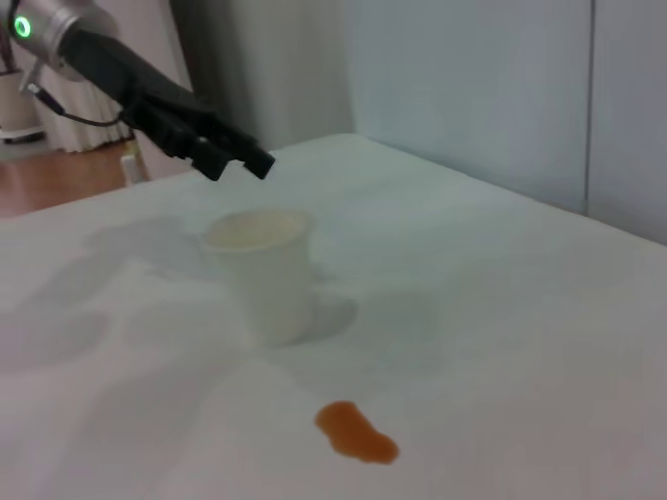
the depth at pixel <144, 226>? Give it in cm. 68.4 centimeters
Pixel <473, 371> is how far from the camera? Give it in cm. 39.1 centimeters
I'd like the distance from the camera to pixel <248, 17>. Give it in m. 1.410 meters
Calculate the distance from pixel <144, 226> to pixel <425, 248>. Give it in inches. 12.5 inches
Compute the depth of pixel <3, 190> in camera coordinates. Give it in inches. 95.8 inches
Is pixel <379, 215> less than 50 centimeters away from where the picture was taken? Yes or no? no
